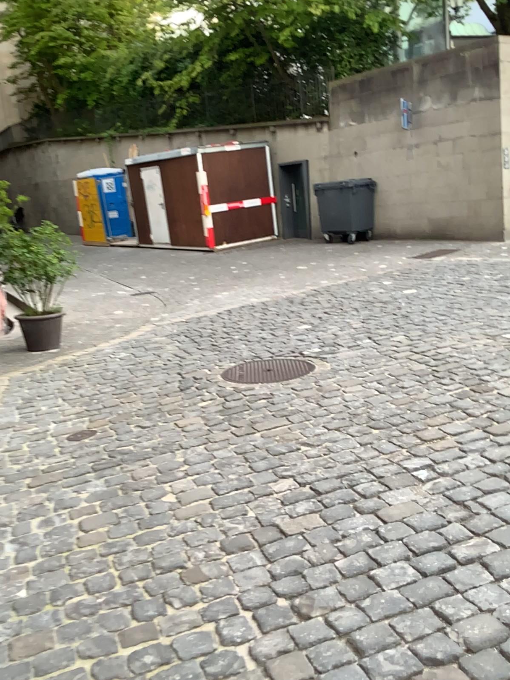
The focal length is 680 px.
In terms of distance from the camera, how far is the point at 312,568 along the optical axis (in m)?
2.49

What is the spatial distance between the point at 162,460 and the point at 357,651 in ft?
5.90

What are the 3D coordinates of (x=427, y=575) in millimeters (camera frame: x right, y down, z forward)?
(605, 826, 2380)

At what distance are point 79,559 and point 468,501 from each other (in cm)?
162

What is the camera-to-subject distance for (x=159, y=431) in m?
4.08

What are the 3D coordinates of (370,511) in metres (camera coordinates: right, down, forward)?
(0.49, 0.72, 2.86)

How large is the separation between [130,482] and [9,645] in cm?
120

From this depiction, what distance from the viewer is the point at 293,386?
4.68m

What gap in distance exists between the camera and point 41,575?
8.61ft

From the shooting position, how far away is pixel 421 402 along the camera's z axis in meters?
4.09

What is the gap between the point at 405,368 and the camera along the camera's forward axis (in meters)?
4.80

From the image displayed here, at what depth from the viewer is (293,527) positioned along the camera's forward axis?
9.18ft

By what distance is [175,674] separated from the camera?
205 centimetres

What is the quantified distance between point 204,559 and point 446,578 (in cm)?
91

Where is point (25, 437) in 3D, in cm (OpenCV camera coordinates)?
(-142, 61, 419)

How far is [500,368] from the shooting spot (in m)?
4.56
